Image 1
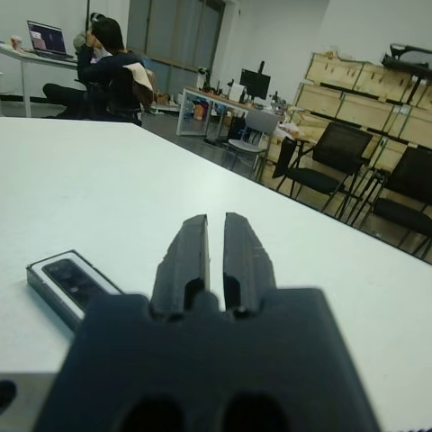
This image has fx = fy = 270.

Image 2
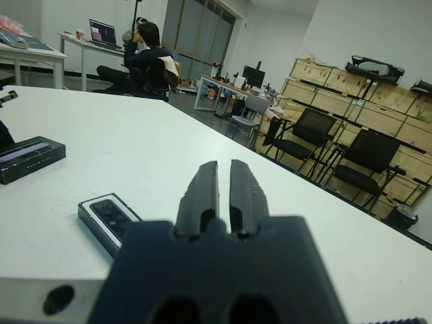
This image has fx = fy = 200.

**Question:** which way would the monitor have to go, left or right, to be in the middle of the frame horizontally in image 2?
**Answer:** Right

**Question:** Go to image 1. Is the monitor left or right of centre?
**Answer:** Left

